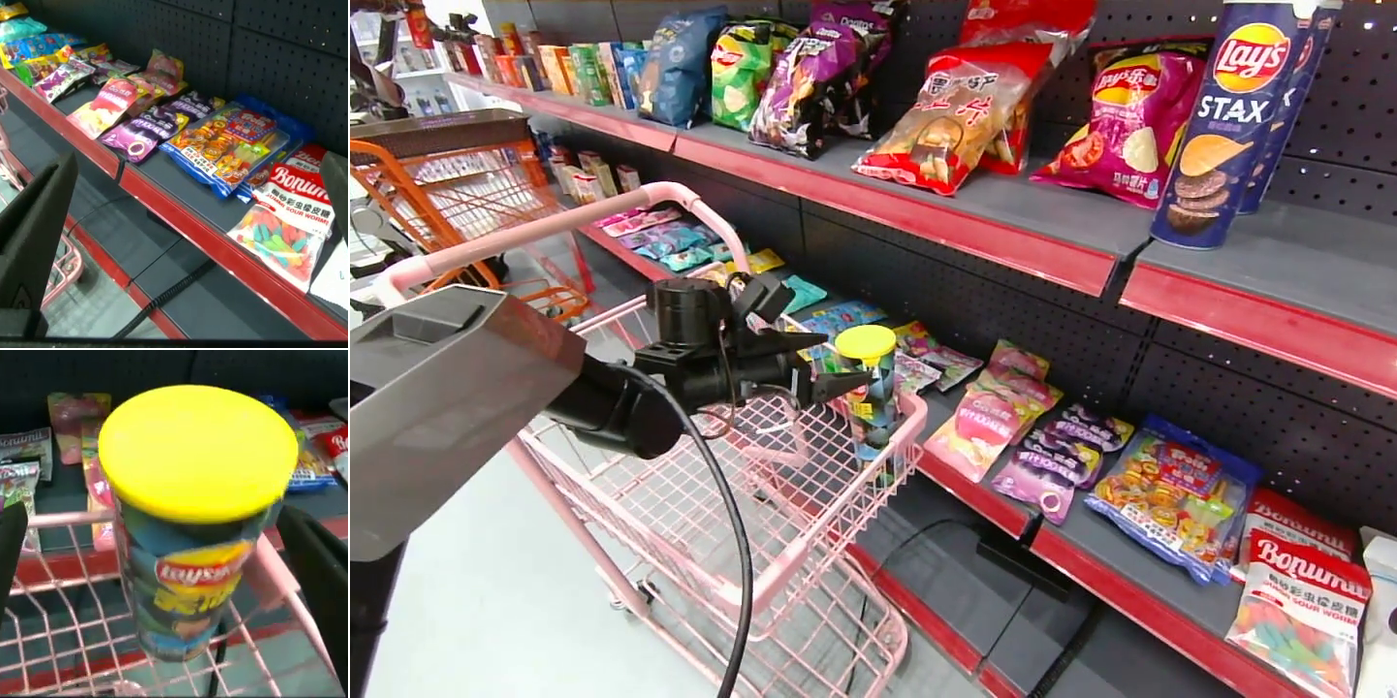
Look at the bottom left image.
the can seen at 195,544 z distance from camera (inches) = 4
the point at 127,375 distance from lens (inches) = 21
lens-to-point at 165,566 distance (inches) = 5
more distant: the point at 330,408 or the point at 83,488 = point at 330,408
